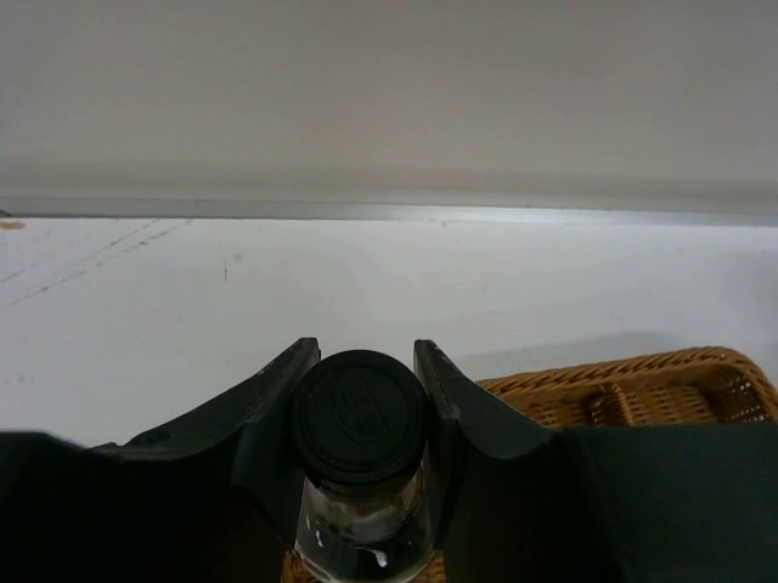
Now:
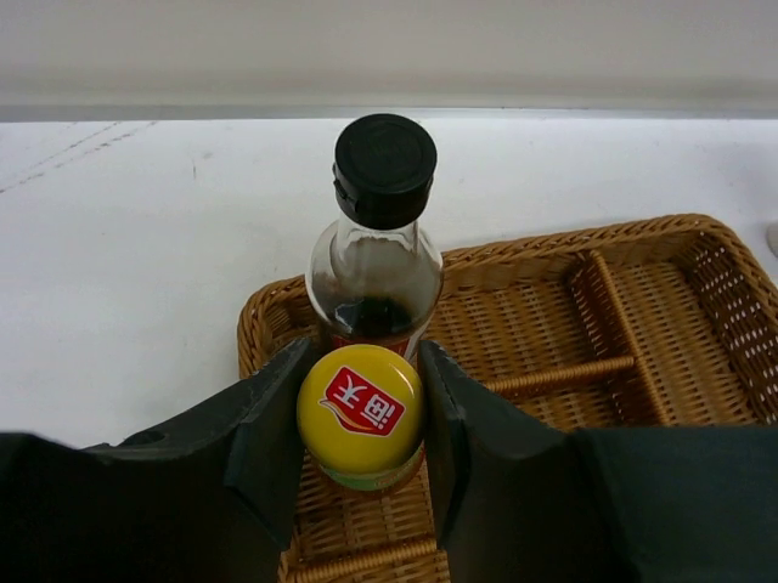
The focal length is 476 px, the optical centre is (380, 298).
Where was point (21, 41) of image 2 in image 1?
[72, 150]
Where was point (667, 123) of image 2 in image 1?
[692, 229]
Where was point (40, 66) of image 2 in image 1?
[87, 168]
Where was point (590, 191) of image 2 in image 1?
[613, 302]
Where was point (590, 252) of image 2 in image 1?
[611, 385]
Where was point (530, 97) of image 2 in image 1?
[555, 200]
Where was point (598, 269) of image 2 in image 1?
[618, 402]
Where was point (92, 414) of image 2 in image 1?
hidden
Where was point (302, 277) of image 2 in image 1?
hidden
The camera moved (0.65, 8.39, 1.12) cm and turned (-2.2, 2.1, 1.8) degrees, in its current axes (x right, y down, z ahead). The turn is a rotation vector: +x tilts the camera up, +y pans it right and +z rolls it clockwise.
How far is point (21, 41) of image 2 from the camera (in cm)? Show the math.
Match in image 1: (72, 150)
Lens distortion: small
Corrected for the turn = (72, 150) rotated by (2.2, -2.1, -1.8) degrees = (37, 136)
Disparity in y = 136 - 41 = 95 px
Pixels from centre = 136 - 298 = -162 px
Depth = (focal length * move down - pixels from centre * move ahead) / disparity = (476 * 8.39 - (-162) * 1.12) / 95 = (3993.64 - (-181.44)) / 95 = 4175.08 / 95 = 43.9 cm
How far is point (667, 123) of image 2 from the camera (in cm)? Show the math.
Match in image 1: (692, 229)
Lens distortion: small
Corrected for the turn = (692, 229) rotated by (2.2, -2.1, -1.8) degrees = (667, 203)
Disparity in y = 203 - 123 = 80 px
Pixels from centre = 203 - 298 = -95 px
Depth = (focal length * move down - pixels from centre * move ahead) / disparity = (476 * 8.39 - (-95) * 1.12) / 80 = (3993.64 - (-106.4)) / 80 = 4100.04 / 80 = 51.3 cm
